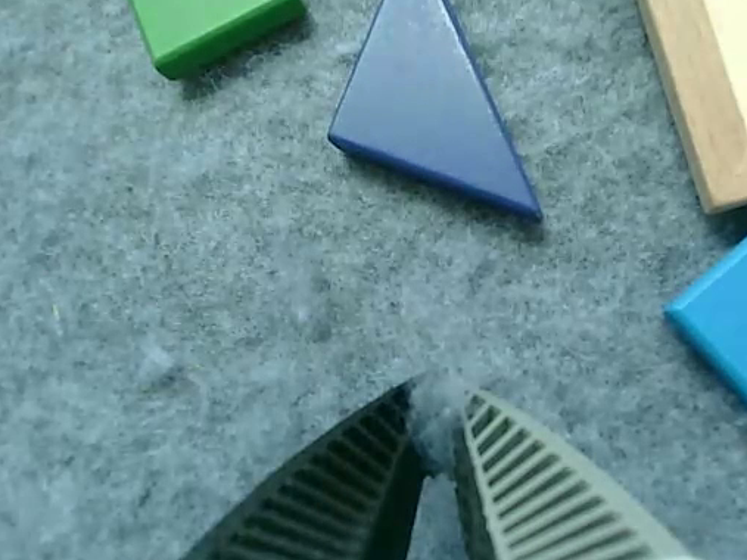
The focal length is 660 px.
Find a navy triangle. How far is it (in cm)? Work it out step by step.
Location: (429, 100)
Edge pixels: (332, 142), (480, 75)
Apparent span = sqrt((480 - 332)^2 + (142 - 75)^2) = 162 px
Actual span: about 3.2 cm
Depth = focal length * actual span / apparent span = 660 * 3.2 / 162 = 13.0 cm
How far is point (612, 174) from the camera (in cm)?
13.2
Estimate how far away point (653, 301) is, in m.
0.129
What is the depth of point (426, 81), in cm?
13.2
